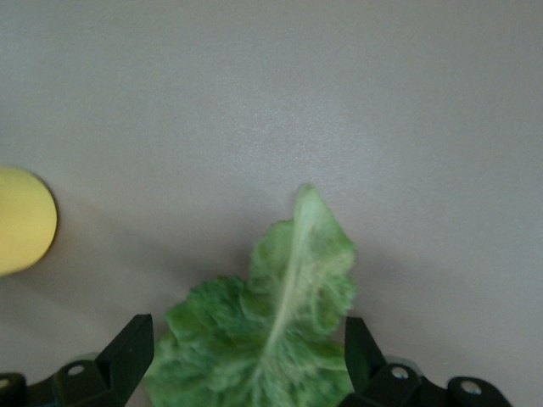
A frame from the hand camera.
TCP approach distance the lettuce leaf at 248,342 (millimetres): 16
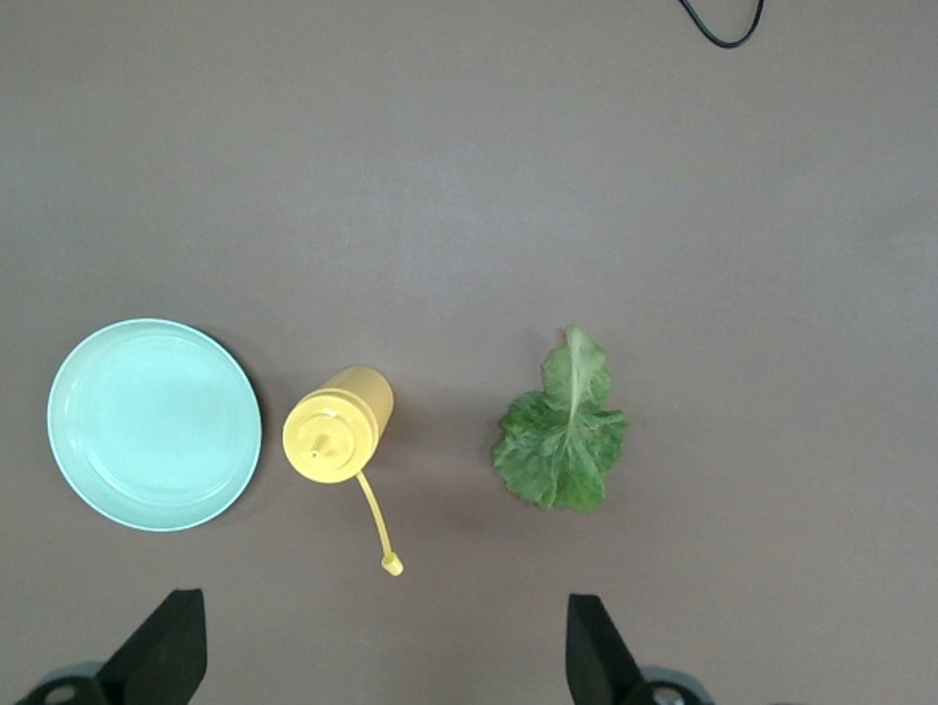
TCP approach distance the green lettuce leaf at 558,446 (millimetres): 396
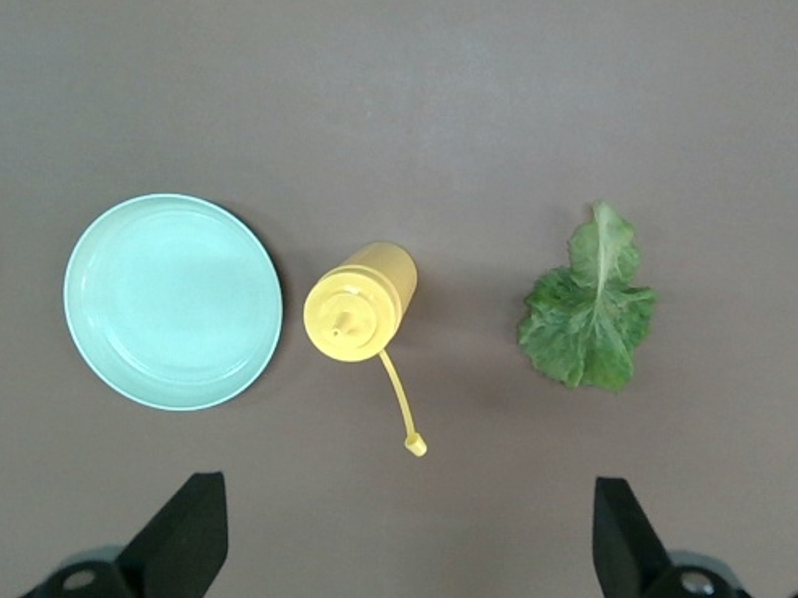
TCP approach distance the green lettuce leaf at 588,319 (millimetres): 394
